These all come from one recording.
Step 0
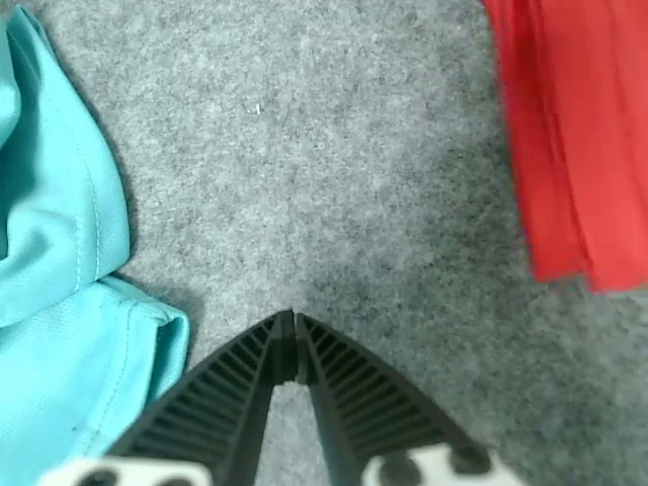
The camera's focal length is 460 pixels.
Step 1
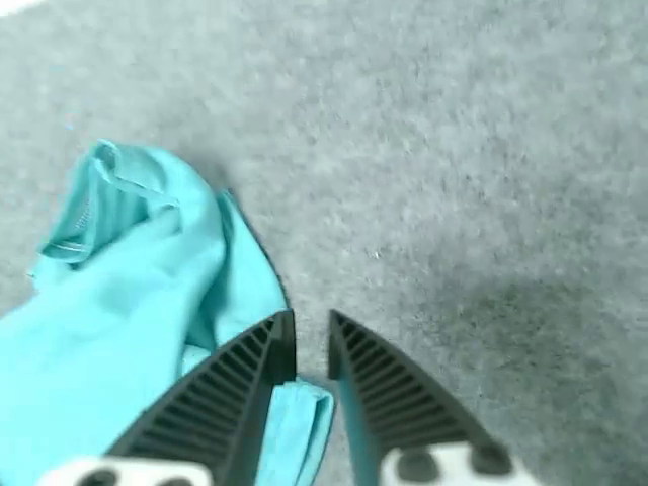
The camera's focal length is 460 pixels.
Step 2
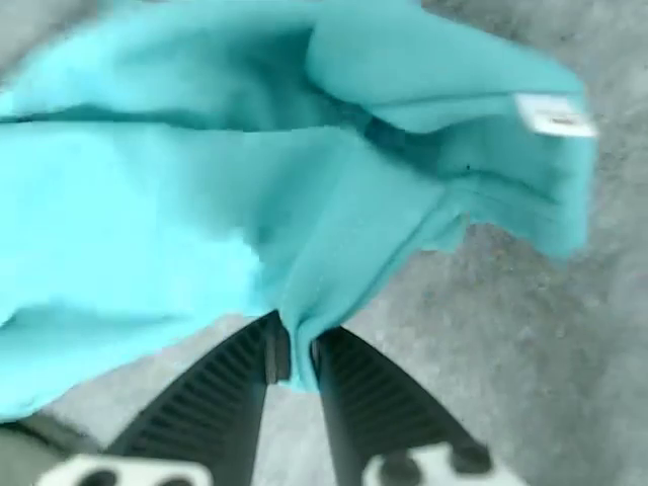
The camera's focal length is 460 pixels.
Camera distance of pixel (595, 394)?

About 19.7 centimeters.

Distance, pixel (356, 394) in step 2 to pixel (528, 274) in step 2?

About 11.1 centimeters.

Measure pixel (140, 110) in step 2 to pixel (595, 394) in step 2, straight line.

About 21.4 centimeters.

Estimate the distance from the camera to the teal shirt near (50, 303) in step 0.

About 14.6 centimeters.

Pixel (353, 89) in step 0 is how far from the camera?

About 15.6 centimeters.

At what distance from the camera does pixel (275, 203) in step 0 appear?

About 15.4 centimeters.

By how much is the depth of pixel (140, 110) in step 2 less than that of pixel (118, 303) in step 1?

8.2 centimeters.

